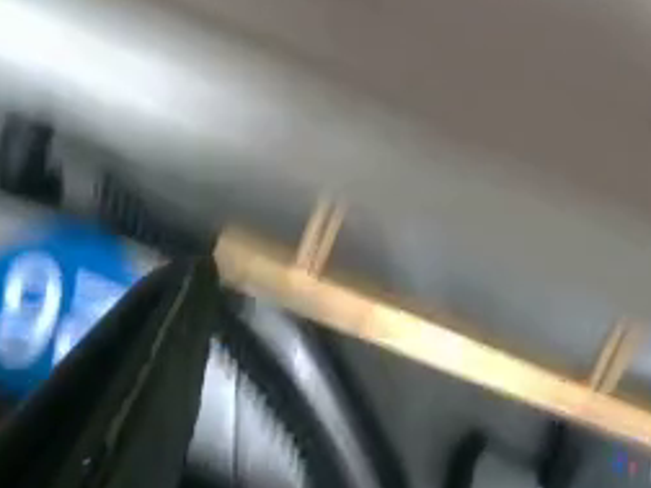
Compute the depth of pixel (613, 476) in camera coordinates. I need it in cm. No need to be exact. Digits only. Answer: 60
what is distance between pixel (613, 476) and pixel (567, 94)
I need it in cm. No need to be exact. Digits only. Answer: 38
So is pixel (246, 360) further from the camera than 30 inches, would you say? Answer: No
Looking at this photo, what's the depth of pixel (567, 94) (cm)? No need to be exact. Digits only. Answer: 32
